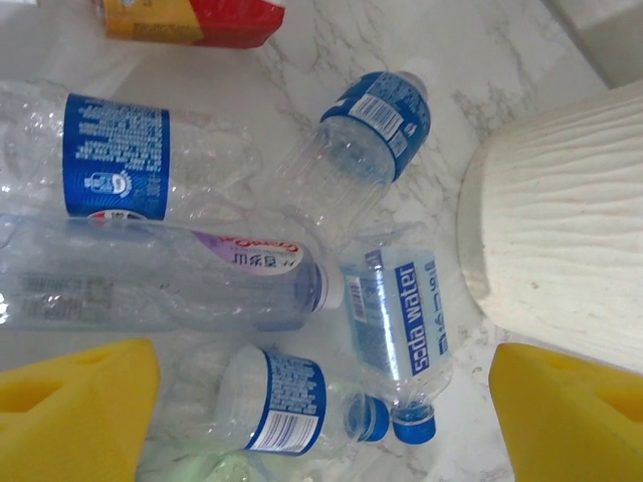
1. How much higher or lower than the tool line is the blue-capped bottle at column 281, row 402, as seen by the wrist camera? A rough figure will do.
The blue-capped bottle at column 281, row 402 is 0.11 m down.
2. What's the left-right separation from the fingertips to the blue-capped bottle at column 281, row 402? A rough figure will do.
Roughly 0.02 m to the left for the blue-capped bottle at column 281, row 402.
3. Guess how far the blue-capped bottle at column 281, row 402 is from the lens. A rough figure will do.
About 0.21 m from the camera.
